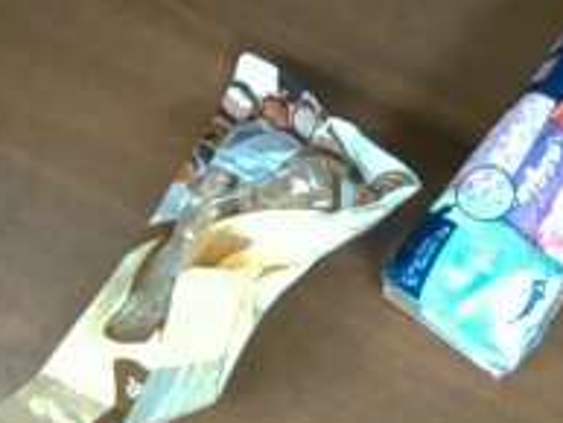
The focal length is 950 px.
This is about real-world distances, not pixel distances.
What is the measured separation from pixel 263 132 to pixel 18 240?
0.449ft

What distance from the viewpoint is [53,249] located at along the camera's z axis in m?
0.494

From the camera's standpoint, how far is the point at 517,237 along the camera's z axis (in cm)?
41.3

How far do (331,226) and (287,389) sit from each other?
89 millimetres

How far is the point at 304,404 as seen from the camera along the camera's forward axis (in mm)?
463

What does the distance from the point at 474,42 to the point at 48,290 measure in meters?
0.254

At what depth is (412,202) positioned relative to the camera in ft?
1.582

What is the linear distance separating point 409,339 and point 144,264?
135 millimetres

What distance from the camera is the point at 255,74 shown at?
48.9 cm

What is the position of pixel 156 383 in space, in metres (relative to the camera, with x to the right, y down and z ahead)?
(-0.053, 0.074, 0.415)

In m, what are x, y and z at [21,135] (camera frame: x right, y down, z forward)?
(-0.131, -0.039, 0.511)

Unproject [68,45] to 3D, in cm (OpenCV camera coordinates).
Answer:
(-11.0, -8.7, 52.2)

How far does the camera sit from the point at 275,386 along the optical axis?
46.7cm

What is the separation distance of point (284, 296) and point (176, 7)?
168 mm

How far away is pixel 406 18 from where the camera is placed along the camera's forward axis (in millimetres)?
509

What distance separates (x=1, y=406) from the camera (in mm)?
454

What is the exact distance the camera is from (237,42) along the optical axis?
514mm

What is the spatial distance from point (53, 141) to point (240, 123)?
0.325ft
